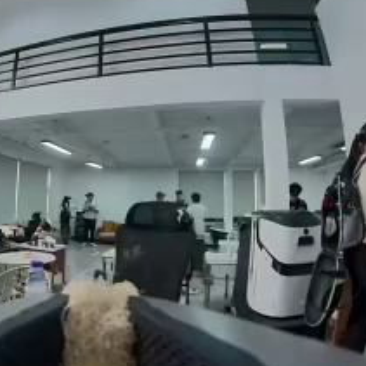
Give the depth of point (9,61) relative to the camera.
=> 11 feet
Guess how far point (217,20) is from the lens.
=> 11 feet
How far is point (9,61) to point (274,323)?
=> 16 feet
